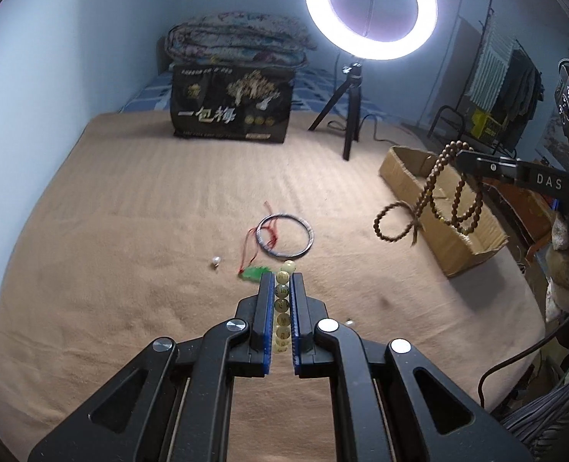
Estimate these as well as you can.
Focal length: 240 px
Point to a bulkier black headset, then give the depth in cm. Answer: I can't spot any bulkier black headset.
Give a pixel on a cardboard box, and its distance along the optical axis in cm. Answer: x=452, y=254, 28 cm
